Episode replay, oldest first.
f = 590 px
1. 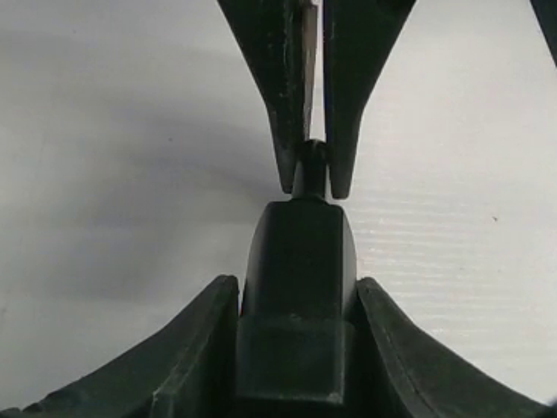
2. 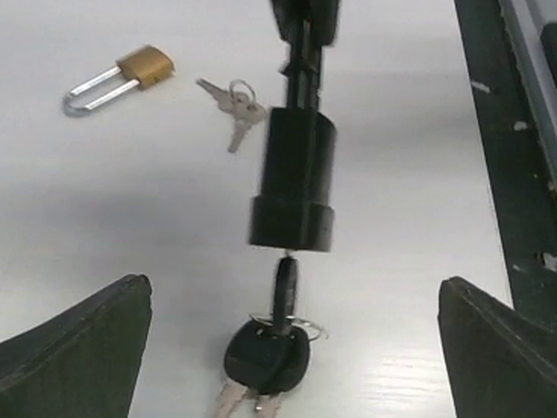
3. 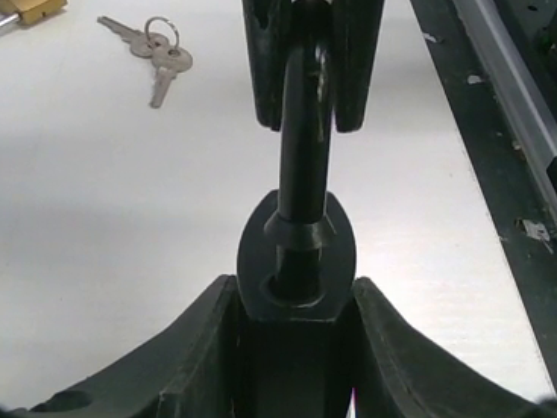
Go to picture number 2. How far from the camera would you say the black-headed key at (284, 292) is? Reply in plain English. The camera sees the black-headed key at (284, 292) at a depth of 207 millimetres.
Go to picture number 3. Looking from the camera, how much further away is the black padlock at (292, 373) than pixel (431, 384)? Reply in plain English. Relative to pixel (431, 384), the black padlock at (292, 373) is further back by 32 millimetres.
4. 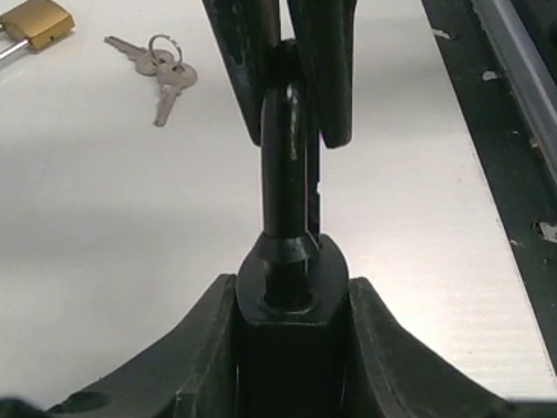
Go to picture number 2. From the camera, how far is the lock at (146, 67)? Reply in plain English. The lock at (146, 67) is at a depth of 388 millimetres.
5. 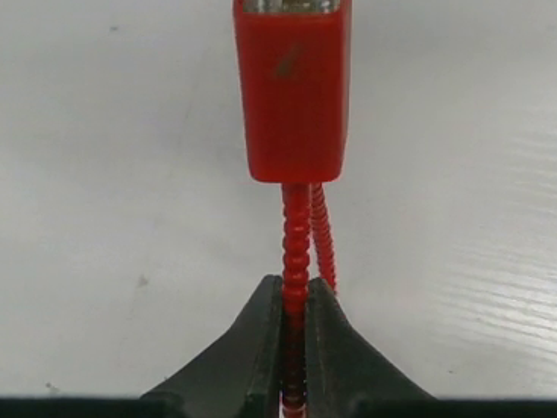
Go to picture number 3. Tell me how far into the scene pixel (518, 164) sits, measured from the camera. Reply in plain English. Pixel (518, 164) lies at roughly 299 millimetres from the camera.
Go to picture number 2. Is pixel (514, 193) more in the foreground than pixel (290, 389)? No.
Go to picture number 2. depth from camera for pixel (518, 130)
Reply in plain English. Pixel (518, 130) sits 372 millimetres from the camera.
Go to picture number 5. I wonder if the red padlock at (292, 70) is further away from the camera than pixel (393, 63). No.
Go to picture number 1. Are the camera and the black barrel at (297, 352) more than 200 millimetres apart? No.
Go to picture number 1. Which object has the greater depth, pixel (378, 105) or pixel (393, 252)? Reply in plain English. Between pixel (378, 105) and pixel (393, 252), the more distant from the lens is pixel (378, 105).
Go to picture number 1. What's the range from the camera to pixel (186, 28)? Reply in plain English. Pixel (186, 28) appears at a camera distance of 220 millimetres.
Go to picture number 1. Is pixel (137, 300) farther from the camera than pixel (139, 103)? No.
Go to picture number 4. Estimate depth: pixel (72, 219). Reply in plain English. The camera's distance to pixel (72, 219) comes out to 240 millimetres.
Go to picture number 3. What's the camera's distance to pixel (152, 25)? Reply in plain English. The distance between the lens and pixel (152, 25) is 315 millimetres.
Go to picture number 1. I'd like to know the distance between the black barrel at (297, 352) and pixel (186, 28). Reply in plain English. distance from the black barrel at (297, 352) to pixel (186, 28) is roughly 158 millimetres
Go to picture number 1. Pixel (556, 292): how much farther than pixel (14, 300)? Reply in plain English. The difference in camera distance, pixel (556, 292) minus pixel (14, 300), is 24 millimetres.
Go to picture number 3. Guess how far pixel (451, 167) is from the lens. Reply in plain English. Measured from the camera, pixel (451, 167) is 267 millimetres away.
